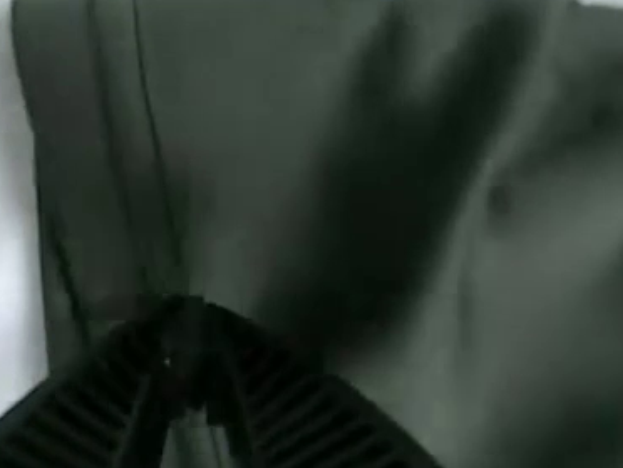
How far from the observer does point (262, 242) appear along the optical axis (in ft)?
0.471

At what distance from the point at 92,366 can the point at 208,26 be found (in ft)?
0.193

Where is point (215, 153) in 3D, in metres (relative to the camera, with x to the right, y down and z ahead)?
(-0.017, -0.014, 0.135)

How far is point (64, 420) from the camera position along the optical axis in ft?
0.318

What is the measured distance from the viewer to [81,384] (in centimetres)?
10.3

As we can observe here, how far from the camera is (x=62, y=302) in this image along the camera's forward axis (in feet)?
0.470

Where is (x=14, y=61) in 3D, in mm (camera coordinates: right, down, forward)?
(-50, -29, 123)

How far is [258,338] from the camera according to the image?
0.118 meters

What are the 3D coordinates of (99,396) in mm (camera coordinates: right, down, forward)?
(-29, 22, 102)

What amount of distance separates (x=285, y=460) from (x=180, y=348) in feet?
0.098

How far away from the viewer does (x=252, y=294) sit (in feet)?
0.482

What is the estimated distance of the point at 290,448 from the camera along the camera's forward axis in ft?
0.315

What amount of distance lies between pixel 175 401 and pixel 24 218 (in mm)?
49

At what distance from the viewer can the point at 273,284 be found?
147 millimetres

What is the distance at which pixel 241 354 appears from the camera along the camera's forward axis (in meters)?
0.114
